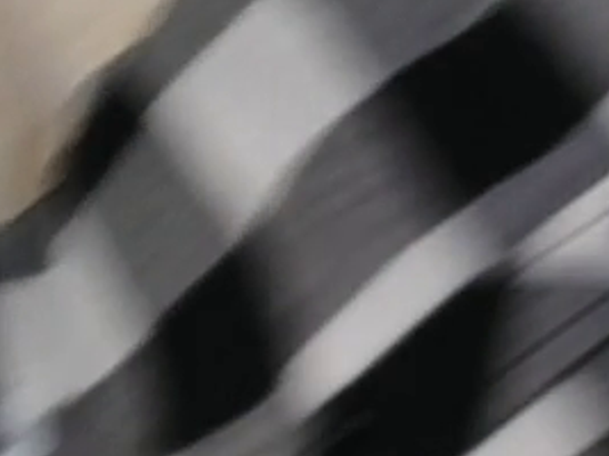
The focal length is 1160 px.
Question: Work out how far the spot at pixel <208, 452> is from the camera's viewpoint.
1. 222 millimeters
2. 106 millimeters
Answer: 1. 222 millimeters

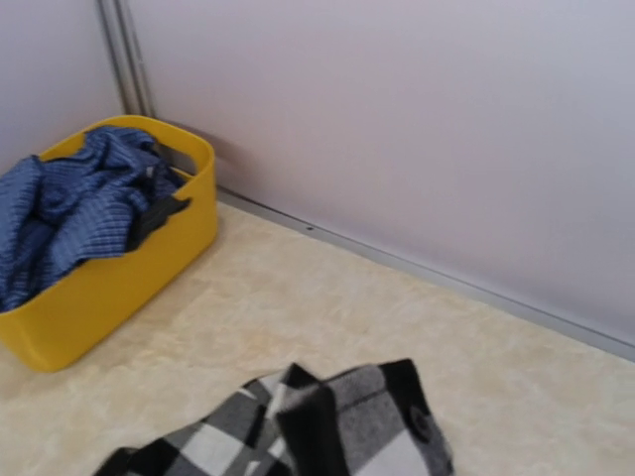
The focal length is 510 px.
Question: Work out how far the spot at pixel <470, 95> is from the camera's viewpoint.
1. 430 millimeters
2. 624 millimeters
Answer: 1. 430 millimeters

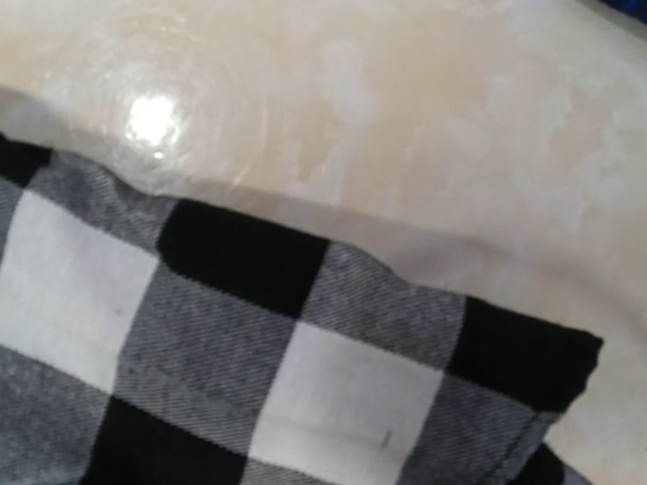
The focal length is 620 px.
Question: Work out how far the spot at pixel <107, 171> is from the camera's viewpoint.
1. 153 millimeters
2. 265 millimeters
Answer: 1. 153 millimeters

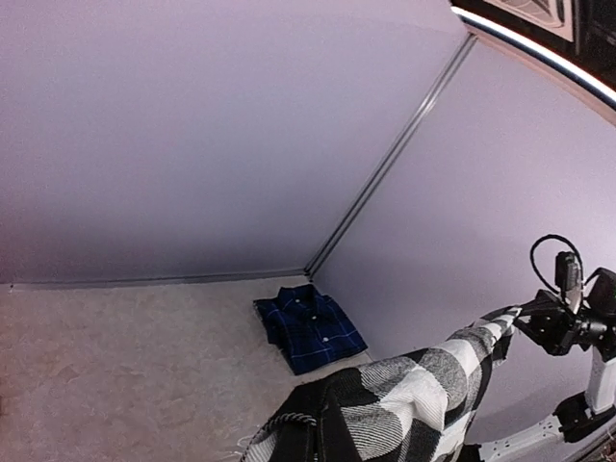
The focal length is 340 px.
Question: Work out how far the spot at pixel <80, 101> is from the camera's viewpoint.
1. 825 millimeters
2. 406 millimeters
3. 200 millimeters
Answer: 2. 406 millimeters

